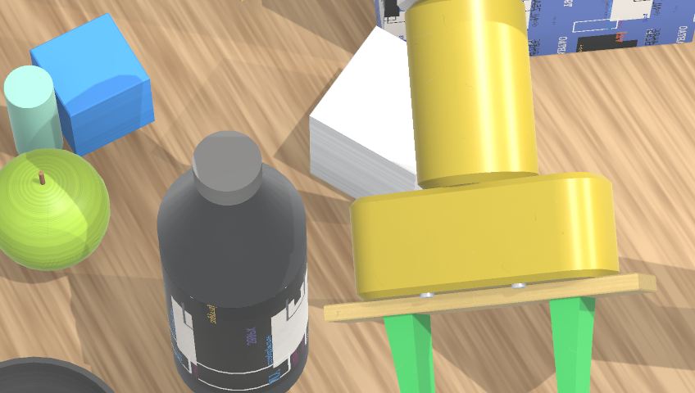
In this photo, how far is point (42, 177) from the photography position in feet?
4.317

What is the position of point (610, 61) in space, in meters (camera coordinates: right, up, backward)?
(0.137, 0.070, -1.421)

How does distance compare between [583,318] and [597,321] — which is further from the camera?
[597,321]

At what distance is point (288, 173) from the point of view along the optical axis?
1390 mm

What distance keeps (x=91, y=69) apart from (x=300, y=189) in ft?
0.400

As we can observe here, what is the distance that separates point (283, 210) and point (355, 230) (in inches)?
9.88

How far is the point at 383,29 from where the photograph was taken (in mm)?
1382

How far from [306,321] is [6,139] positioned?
0.202 m

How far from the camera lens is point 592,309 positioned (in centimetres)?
94.7

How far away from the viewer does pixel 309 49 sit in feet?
4.672

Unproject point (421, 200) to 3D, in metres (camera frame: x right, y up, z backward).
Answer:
(0.026, -0.001, -0.948)

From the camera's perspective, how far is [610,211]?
0.945 m

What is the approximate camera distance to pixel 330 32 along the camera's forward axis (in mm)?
1429

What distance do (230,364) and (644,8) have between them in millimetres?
291

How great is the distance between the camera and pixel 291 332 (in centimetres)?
128.0

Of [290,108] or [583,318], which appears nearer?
[583,318]
